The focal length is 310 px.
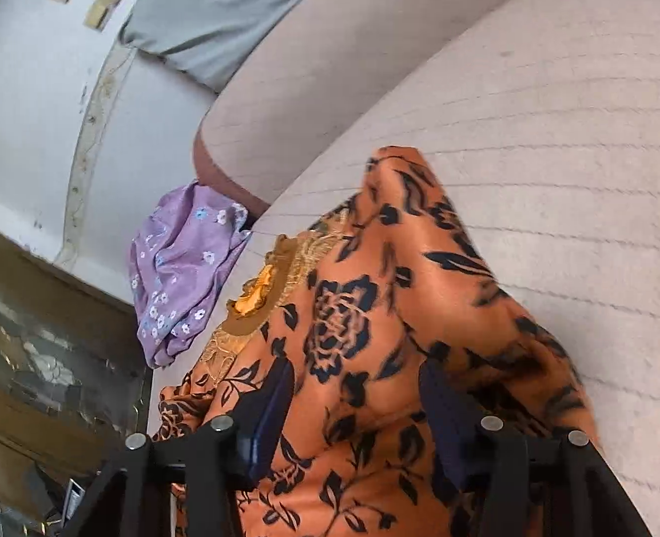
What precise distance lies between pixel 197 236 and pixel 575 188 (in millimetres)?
549

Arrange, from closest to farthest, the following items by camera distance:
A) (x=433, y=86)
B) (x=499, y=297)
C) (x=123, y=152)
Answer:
(x=499, y=297) < (x=433, y=86) < (x=123, y=152)

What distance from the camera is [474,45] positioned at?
267mm

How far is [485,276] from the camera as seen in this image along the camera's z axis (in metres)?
0.138

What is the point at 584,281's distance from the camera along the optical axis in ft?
0.354

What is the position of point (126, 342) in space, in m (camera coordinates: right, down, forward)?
(-0.870, 0.296, 1.060)

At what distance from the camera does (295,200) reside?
1.442 ft

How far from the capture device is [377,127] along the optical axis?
1.135 feet

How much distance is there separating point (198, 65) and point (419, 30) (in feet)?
1.462

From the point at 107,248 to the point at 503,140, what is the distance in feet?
4.403

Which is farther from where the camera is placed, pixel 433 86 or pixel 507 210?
pixel 433 86

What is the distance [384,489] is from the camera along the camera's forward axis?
129 mm

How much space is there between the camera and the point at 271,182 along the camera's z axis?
53.1 centimetres

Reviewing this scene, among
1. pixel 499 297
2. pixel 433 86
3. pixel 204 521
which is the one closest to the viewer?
pixel 204 521

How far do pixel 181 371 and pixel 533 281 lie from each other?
59.7 centimetres

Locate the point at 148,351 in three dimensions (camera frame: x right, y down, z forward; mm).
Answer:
(-405, 175, 574)

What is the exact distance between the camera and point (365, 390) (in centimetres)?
15.8

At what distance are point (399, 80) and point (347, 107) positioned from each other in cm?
9.1

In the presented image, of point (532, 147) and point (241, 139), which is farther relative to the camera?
point (241, 139)

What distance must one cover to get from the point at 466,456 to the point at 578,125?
203mm

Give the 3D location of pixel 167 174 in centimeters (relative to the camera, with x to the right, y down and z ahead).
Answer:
(-50.7, -29.3, 82.3)

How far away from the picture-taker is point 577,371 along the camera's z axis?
0.309 feet

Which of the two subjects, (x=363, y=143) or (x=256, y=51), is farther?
(x=256, y=51)
